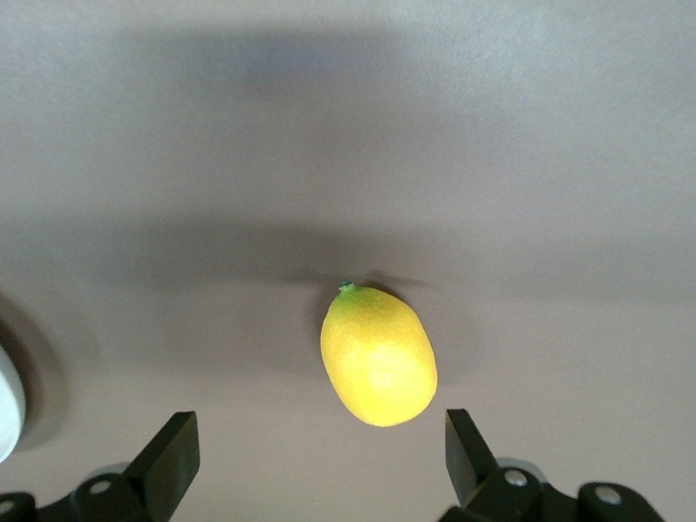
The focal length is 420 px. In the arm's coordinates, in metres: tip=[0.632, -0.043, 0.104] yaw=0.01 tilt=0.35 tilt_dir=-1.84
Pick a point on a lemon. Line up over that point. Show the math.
Lemon: pixel (377, 358)
Where the gripper would land: (341, 319)
Gap right in the picture ≈ 0.020 m
Gap up in the picture ≈ -0.013 m
Picture right, in the arm's axes = (cos(yaw), sin(yaw)) = (cos(0.01), sin(0.01)) = (1.000, 0.010)
Picture up, in the arm's axes = (-sin(yaw), cos(yaw)) = (-0.010, 1.000)
Move = gap right × picture right + gap up × picture up = 0.020 × (1.000, 0.010) + (-0.013) × (-0.010, 1.000) = (0.020, -0.013) m
New position = tip + move = (0.632, -0.043) + (0.020, -0.013) = (0.652, -0.056) m
Distance to move = √(0.020² + (-0.013)²) = 0.024 m
Lined up before moving (within 0.02 m)? 0.024 ≥ 0.02, so no
